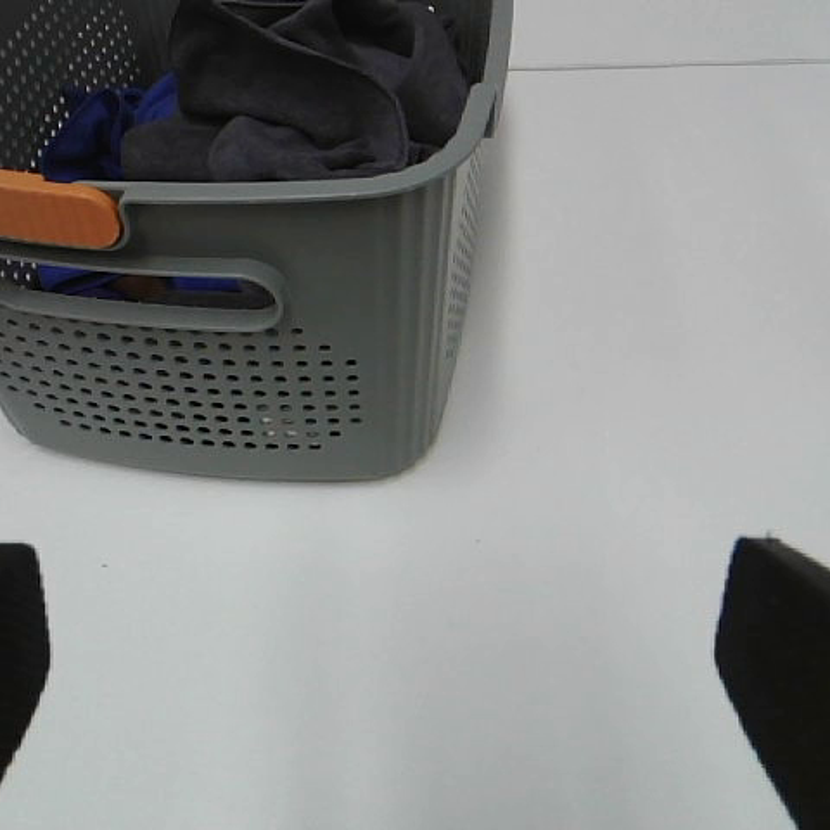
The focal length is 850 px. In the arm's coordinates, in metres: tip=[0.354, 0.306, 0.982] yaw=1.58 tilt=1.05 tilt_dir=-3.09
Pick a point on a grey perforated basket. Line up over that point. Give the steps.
Grey perforated basket: at (223, 370)
Where the gripper would land: below the picture
Error right in the picture ≈ -0.074 m
Error up in the picture ≈ 0.180 m
Picture right, in the arm's axes = (cos(yaw), sin(yaw)) = (cos(1.58), sin(1.58)) = (-0.009, 1.000)
Picture up, in the arm's axes = (-sin(yaw), cos(yaw)) = (-1.000, -0.009)
Move = error right × picture right + error up × picture up = -0.074 × (-0.009, 1.000) + 0.180 × (-1.000, -0.009) = (-0.179, -0.076) m
Goal = tip + move = (0.354, 0.306) + (-0.179, -0.076) = (0.175, 0.230) m
Distance to move = √((-0.179)² + (-0.076)²) = 0.194 m
Lined up before moving (within 0.02 m)? 0.194 ≥ 0.02, so no
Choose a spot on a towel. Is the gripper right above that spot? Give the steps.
Towel: at (305, 83)
Where the gripper would land: below the picture
Error right in the picture ≈ -0.047 m
Error up in the picture ≈ 0.353 m
Picture right, in the arm's axes = (cos(yaw), sin(yaw)) = (cos(1.58), sin(1.58)) = (-0.009, 1.000)
Picture up, in the arm's axes = (-sin(yaw), cos(yaw)) = (-1.000, -0.009)
Move = error right × picture right + error up × picture up = -0.047 × (-0.009, 1.000) + 0.353 × (-1.000, -0.009) = (-0.353, -0.050) m
Goal = tip + move = (0.354, 0.306) + (-0.353, -0.050) = (0.001, 0.256) m
Distance to move = √((-0.353)² + (-0.050)²) = 0.357 m
Lined up (within 0.02 m)? 0.357 ≥ 0.02, so no
